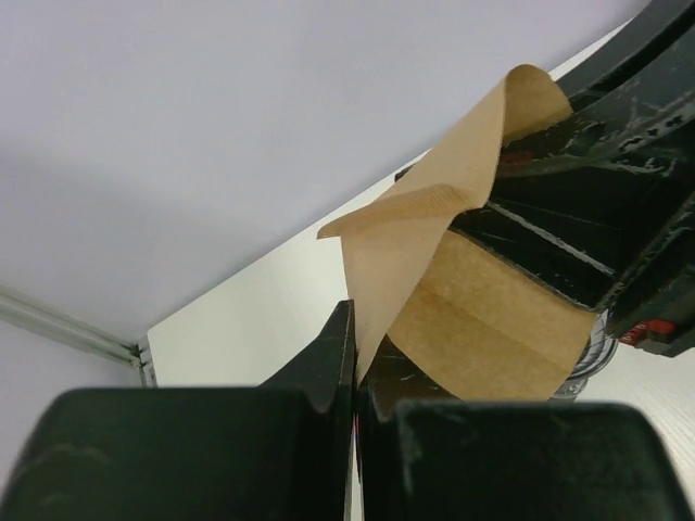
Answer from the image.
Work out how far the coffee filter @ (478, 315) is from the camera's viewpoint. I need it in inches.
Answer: 5.8 inches
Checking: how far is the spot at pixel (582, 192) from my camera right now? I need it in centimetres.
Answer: 11.7 centimetres
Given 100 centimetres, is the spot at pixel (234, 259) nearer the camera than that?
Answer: yep
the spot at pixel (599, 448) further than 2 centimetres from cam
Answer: yep
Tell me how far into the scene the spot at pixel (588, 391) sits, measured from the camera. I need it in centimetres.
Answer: 51.5 centimetres
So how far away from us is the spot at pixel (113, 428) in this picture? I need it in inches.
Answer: 1.3 inches
